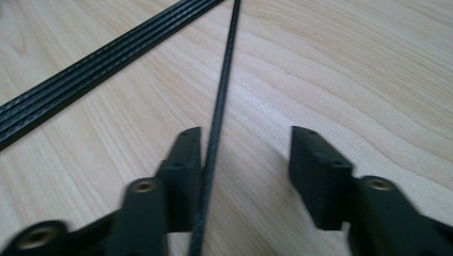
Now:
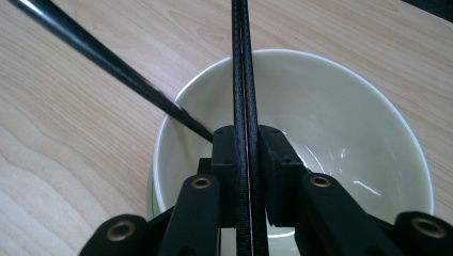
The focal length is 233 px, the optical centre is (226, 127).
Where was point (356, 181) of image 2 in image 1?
out of view
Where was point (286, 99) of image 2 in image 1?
out of view
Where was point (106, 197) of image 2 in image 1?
out of view
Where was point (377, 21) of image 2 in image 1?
out of view
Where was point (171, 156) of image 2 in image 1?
out of view
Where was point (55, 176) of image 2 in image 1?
out of view
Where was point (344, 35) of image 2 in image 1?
out of view
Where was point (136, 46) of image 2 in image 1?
out of view
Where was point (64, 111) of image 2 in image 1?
[432, 95]
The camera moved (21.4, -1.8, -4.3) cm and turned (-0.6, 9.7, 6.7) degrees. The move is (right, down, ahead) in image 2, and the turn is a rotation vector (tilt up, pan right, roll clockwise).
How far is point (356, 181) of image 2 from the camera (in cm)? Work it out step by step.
Match in image 1: out of view, so can't triangulate
Estimated depth ≈ 13.5 cm
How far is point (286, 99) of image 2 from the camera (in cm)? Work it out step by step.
Match in image 1: out of view, so can't triangulate
Estimated depth ≈ 14.8 cm
